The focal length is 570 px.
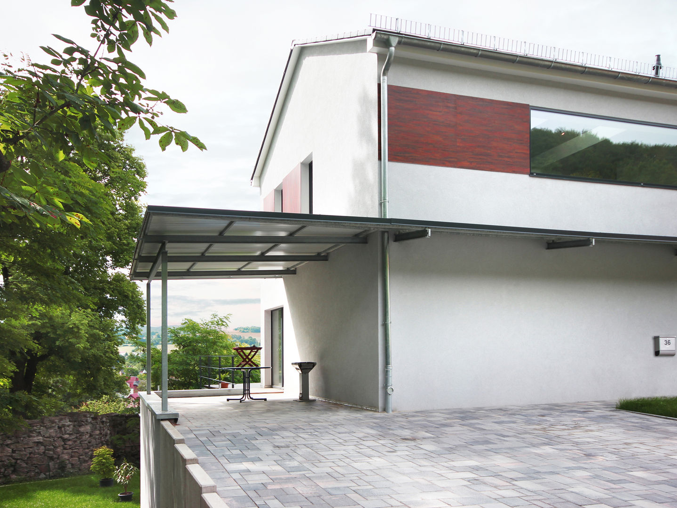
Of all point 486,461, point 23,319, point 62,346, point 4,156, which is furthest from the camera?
point 62,346

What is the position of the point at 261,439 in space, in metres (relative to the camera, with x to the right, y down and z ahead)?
(-0.96, 2.29, 6.99)

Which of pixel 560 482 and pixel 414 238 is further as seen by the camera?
pixel 414 238

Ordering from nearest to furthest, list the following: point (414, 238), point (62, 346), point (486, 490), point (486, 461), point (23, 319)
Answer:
point (486, 490) < point (486, 461) < point (414, 238) < point (23, 319) < point (62, 346)

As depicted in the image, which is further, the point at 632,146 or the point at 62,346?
the point at 62,346

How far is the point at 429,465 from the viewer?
5.66 metres

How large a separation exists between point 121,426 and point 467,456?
64.1 feet

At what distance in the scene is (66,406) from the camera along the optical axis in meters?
19.8

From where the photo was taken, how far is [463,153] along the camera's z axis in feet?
34.0

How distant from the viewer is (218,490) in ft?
15.6

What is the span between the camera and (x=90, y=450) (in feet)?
70.9

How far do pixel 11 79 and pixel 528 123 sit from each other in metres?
9.17

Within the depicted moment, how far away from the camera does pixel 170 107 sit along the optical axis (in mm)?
3615

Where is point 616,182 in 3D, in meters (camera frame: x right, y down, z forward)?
(5.64, -1.46, 11.62)

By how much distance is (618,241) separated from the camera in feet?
32.9

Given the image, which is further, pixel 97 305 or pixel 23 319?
pixel 97 305

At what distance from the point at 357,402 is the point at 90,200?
5.99 m

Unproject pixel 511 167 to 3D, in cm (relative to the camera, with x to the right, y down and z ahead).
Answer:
(323, -162, 1068)

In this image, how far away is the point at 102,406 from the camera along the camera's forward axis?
87.5 feet

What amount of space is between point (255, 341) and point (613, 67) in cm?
1600

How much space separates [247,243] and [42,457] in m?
16.6

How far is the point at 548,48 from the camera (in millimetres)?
10971

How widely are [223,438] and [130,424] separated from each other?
17.3 meters
